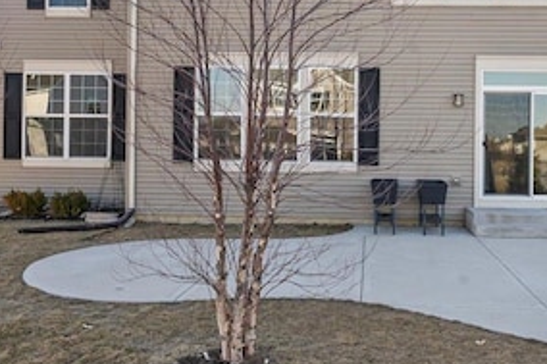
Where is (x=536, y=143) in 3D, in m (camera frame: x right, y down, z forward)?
(4.80, -0.70, 9.99)

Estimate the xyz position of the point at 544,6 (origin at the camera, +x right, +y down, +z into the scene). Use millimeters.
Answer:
(4916, -3174, 9760)

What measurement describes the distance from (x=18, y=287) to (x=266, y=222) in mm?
3914

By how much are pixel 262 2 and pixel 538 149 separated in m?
7.92

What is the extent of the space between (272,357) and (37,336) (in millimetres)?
2064

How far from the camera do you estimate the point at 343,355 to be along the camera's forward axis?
447 centimetres

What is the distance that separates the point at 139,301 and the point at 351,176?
543cm

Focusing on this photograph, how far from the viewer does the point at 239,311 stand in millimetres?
4139

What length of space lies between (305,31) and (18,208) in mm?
6831

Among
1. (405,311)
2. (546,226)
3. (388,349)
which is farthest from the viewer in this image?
(546,226)

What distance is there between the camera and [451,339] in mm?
4753

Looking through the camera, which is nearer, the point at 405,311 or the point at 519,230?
the point at 405,311

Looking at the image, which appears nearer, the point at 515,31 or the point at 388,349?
the point at 388,349

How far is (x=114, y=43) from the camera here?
1190cm

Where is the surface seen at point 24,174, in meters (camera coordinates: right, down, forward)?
(-5.00, -0.20, 12.29)

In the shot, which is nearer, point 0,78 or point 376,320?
point 376,320

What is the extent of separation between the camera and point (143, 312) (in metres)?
5.72

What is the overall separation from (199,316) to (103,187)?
718 centimetres

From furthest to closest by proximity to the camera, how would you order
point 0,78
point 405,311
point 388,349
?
point 0,78 > point 405,311 > point 388,349

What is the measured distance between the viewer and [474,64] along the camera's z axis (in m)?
10.0

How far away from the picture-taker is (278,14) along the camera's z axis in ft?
12.5

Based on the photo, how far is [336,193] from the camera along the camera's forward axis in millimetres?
10599

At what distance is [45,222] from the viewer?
11.6m
